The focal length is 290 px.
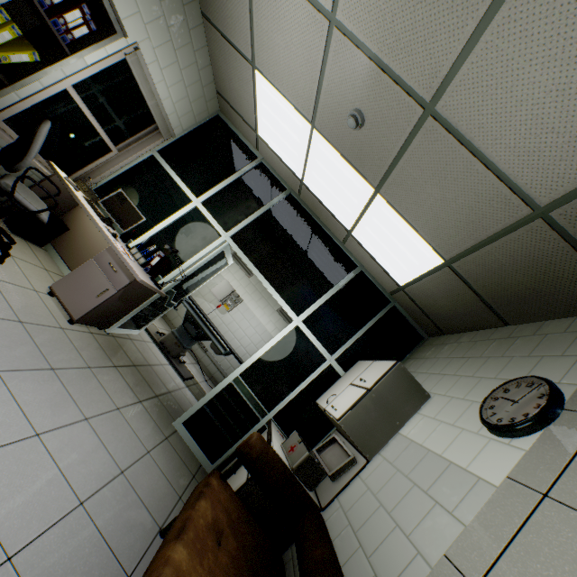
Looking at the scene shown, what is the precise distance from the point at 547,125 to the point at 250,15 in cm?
279

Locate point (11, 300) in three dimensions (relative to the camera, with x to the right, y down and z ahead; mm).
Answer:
(-2408, 106, 2506)

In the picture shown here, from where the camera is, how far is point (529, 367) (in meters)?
2.02

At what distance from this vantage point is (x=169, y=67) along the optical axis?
3.65m

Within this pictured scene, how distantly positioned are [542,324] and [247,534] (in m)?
2.73

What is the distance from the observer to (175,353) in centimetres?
538

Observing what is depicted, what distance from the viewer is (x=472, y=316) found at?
3029mm

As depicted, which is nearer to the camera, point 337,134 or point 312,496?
point 312,496

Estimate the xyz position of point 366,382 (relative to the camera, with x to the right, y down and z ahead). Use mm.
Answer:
(760, 918, 2811)

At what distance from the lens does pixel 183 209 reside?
4.25 metres

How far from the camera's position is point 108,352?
134 inches

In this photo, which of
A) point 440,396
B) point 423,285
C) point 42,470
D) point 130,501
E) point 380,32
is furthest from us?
point 423,285

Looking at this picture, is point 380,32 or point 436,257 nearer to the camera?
point 380,32

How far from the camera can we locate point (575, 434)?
139 centimetres

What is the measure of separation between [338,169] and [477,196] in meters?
1.53

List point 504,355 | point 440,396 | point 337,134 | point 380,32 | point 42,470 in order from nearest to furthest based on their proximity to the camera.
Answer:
1. point 42,470
2. point 380,32
3. point 504,355
4. point 440,396
5. point 337,134

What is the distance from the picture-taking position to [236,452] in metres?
2.25

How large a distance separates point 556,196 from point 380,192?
56.9 inches

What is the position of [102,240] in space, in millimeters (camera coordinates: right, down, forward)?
(-2540, -658, 3936)

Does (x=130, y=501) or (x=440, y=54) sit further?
(x=130, y=501)

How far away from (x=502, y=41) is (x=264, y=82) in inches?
98.6

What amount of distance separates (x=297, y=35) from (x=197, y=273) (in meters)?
3.07

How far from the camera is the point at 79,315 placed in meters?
3.08
